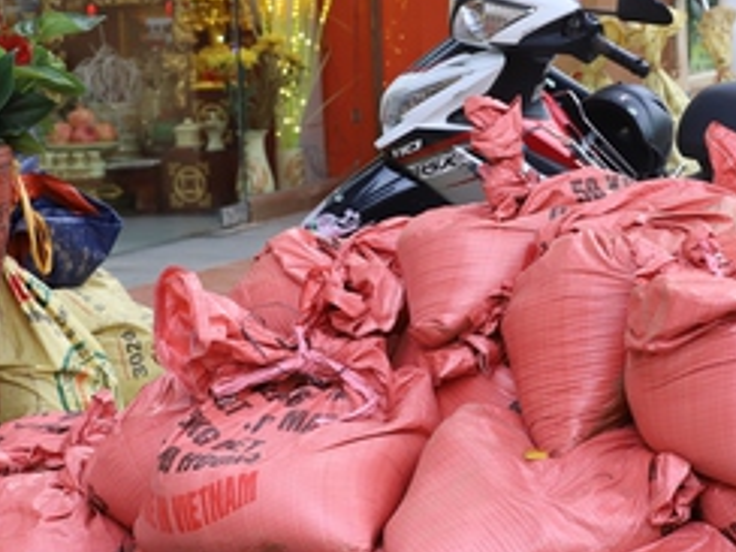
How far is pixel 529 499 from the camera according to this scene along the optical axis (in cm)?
481

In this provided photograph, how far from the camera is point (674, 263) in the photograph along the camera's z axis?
500 cm

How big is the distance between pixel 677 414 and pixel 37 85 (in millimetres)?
2031

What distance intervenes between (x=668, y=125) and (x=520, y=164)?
5.55 feet

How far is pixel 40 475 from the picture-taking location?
564 centimetres

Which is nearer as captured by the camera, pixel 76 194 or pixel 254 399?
pixel 254 399

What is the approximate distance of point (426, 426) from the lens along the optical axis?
17.0 ft

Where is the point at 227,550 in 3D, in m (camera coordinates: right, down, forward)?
(-0.25, 0.49, 4.96)

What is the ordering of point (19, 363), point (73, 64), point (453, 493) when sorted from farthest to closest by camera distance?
point (73, 64)
point (19, 363)
point (453, 493)

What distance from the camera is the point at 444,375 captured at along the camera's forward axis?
523 cm

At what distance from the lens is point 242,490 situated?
494 cm

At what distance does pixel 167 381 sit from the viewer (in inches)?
213

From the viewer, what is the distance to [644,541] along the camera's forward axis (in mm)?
4815

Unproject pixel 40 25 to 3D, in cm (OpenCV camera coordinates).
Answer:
(-75, -58, 634)

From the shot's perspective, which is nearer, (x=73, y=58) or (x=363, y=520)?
(x=363, y=520)

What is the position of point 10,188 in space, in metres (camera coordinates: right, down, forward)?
(-0.81, -0.20, 6.28)

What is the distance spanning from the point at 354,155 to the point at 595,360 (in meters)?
6.31

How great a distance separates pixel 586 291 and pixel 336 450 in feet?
1.79

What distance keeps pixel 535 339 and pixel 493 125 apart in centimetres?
67

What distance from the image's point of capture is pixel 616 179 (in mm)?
5900

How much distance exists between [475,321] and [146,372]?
6.44ft

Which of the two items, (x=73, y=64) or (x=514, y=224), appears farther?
(x=73, y=64)

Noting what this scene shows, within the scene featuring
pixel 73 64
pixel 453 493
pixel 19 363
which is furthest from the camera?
pixel 73 64
